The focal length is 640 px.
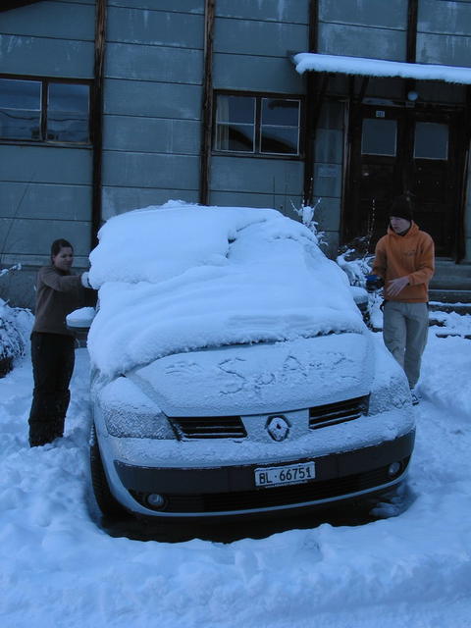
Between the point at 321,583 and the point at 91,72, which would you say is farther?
the point at 91,72

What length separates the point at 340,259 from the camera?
9.53m

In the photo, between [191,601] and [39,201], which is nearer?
[191,601]

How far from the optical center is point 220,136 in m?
10.6

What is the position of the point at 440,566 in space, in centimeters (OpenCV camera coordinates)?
(87, 108, 271)

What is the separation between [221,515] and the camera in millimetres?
3033

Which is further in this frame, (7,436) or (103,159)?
(103,159)

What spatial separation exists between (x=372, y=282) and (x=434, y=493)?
224cm

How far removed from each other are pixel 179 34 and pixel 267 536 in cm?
890

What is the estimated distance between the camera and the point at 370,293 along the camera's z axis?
913cm

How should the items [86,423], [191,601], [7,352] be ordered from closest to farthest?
[191,601]
[86,423]
[7,352]

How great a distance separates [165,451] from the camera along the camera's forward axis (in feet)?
9.76

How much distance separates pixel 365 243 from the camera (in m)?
10.8

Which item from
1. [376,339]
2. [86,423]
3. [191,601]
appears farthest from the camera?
[86,423]

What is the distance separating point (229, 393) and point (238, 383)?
0.08 m

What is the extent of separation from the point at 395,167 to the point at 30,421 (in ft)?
28.1

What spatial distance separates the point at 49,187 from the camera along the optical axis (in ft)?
33.3

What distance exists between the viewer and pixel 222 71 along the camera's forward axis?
10359 mm

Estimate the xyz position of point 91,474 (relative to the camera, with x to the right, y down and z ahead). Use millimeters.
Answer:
(-799, 892, 3541)

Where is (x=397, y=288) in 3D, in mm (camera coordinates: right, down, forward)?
(1393, -215, 5461)

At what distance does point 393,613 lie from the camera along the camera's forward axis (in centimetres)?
251

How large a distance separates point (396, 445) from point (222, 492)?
0.94 metres

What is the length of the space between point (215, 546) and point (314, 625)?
670 millimetres
